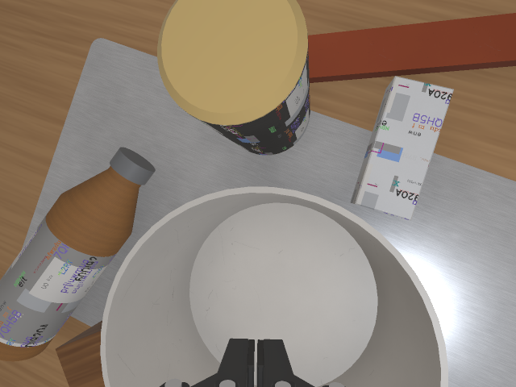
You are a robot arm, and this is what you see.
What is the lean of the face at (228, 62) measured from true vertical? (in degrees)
90
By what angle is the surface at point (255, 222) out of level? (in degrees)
0
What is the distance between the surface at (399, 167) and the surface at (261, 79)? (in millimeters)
125
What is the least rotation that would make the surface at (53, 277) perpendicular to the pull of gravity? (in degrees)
30
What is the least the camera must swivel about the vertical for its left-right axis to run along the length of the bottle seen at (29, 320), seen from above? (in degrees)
51
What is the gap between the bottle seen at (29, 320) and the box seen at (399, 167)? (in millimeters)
148
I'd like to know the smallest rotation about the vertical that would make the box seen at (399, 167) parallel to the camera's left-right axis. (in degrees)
73
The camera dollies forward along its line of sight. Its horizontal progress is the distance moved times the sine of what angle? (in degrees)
10
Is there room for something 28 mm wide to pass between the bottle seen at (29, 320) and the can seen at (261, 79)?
Yes.
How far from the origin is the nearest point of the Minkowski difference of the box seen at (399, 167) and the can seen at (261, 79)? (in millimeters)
47
